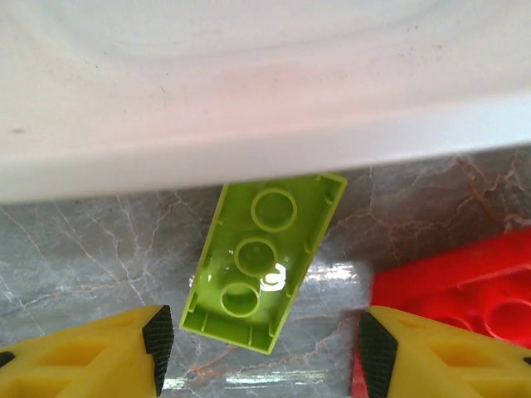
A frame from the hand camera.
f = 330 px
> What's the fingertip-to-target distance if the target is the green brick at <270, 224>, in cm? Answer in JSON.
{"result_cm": 2.8}
